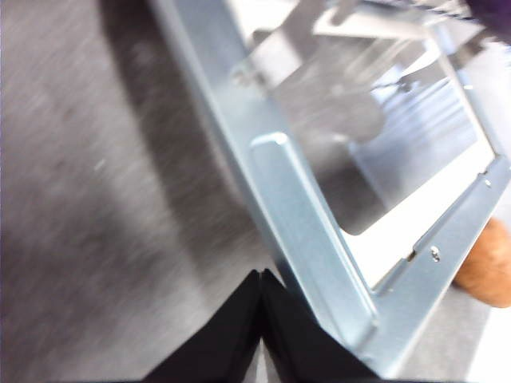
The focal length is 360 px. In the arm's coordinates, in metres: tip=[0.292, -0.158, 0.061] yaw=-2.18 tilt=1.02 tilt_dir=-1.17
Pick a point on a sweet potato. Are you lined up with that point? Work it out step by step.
Sweet potato: pixel (491, 268)
Spot straight below the gripper: (264, 279)
Gap right in the image ≈ 0.238 m
Gap up in the image ≈ 0.040 m
Image right, in the arm's axes = (cos(yaw), sin(yaw)) = (cos(-2.18), sin(-2.18)) = (-0.572, -0.820)
Image up, in the arm's axes = (-sin(yaw), cos(yaw)) = (0.820, -0.572)
Move = gap right × image right + gap up × image up = 0.238 × (-0.572, -0.820) + 0.040 × (0.820, -0.572) = (-0.103, -0.218) m
Goal = tip + move = (0.292, -0.158) + (-0.103, -0.218) = (0.189, -0.376) m
Length of the move = √((-0.103)² + (-0.218)²) = 0.241 m
Lined up (within 0.02 m)? 0.241 ≥ 0.02, so no
